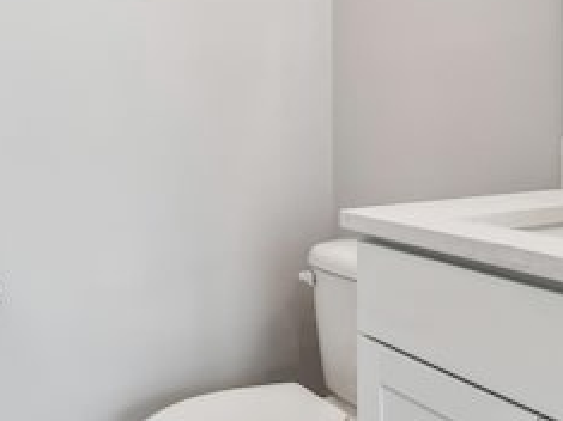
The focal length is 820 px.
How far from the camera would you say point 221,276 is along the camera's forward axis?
2058mm

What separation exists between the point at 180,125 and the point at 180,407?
2.21ft

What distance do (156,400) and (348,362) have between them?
1.67 feet

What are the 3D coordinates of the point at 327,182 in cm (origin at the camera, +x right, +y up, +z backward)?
(12, 7, -222)

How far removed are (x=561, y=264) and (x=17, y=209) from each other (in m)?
1.23

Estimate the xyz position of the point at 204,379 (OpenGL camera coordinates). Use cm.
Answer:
(-20, -43, -205)

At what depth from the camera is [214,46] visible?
2.01 m

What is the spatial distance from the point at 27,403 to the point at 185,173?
0.65 m

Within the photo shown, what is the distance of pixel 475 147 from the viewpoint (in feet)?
5.79

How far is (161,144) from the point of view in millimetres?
1932

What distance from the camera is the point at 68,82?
70.5 inches

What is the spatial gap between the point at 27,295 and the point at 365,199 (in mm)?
869

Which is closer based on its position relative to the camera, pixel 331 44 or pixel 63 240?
pixel 63 240

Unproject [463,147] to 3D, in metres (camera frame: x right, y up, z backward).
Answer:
(0.39, 0.14, -1.79)

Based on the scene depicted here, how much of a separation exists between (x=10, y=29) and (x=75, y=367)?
0.77 metres

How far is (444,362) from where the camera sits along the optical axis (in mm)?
1051

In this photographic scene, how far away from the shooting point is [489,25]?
1.71m

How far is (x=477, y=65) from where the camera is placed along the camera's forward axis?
1748 millimetres

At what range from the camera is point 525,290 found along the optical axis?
3.06 ft

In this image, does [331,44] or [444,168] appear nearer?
[444,168]
